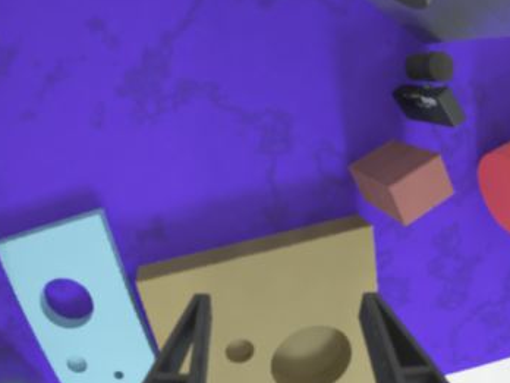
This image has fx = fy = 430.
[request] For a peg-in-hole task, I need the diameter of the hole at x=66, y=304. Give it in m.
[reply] 0.033 m.
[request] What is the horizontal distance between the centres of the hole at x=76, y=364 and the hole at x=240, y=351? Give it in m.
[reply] 0.102 m.
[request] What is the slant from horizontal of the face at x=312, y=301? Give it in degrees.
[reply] 0 deg.
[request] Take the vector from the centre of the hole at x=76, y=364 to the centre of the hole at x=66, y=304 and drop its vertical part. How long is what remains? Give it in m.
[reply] 0.043 m.
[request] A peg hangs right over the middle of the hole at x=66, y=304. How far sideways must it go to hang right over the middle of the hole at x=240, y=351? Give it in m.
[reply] 0.105 m.
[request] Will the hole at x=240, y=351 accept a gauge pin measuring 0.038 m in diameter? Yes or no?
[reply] No.
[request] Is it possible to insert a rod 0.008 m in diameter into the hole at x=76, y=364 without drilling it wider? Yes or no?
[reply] Yes.
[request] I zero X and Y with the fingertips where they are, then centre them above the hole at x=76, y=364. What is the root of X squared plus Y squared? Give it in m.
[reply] 0.141 m.
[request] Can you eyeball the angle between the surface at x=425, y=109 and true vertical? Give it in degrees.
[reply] 0 deg.
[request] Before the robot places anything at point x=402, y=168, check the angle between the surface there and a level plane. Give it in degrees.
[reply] 89 deg.
